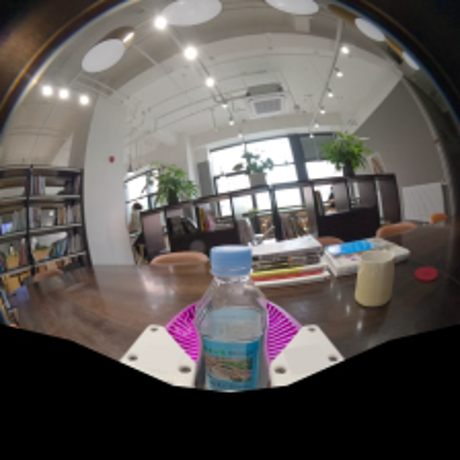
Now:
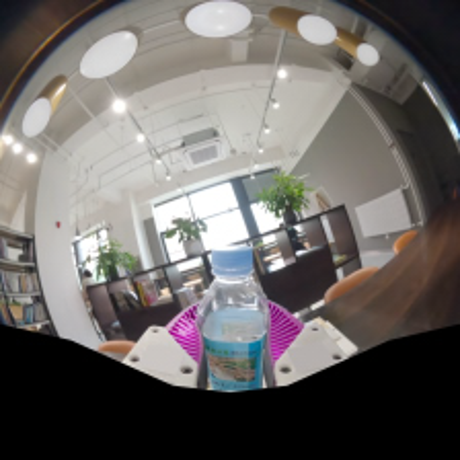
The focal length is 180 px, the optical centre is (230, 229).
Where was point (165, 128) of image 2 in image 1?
[228, 78]
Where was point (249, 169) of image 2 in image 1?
[309, 128]
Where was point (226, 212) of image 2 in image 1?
[282, 165]
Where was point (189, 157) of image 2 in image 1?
[253, 106]
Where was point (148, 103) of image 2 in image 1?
[215, 55]
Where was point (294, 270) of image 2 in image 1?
[347, 218]
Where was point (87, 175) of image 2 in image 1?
[143, 117]
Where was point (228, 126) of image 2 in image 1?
[291, 84]
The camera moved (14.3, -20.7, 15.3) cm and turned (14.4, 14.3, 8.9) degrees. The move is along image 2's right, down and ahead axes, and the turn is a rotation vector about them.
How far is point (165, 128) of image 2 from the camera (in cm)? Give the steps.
In image 1: (228, 78)
Lens distortion: too large to triangulate
Depth by eye ~ 334.5 cm
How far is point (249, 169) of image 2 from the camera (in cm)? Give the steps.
In image 1: (309, 128)
Lens distortion: too large to triangulate
Depth by eye ~ 583.8 cm
